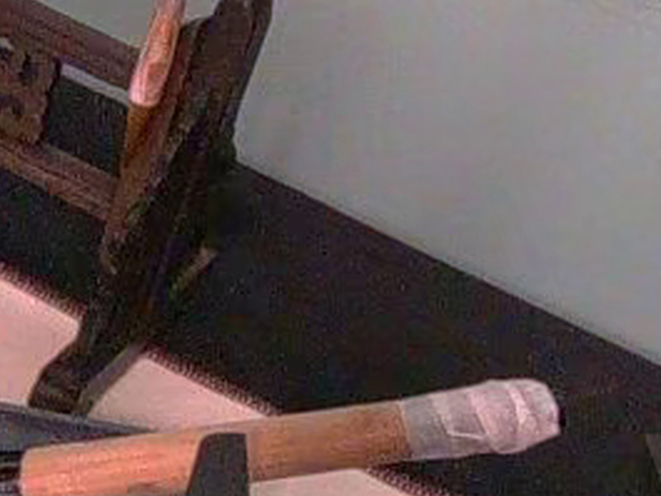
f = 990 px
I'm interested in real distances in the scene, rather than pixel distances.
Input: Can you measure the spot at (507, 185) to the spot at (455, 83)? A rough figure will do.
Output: 2 inches
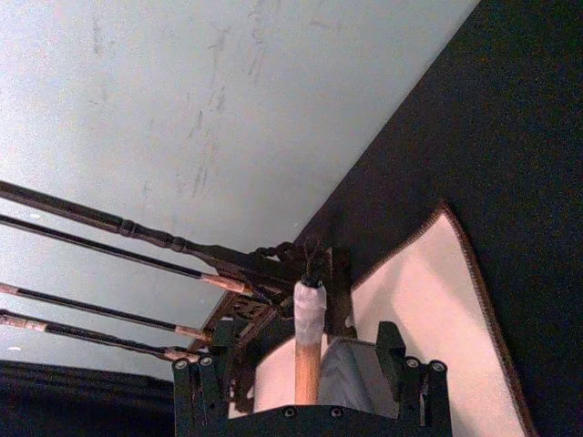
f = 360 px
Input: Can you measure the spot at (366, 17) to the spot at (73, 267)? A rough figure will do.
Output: 23 inches
